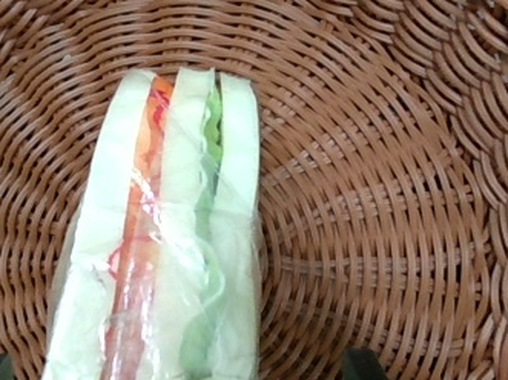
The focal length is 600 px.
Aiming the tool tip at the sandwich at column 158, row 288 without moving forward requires 0.003 m left and 0.019 m up.
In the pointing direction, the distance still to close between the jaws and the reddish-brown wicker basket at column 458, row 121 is 0.057 m.
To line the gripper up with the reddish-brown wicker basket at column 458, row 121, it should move 0.098 m right and 0.052 m up.
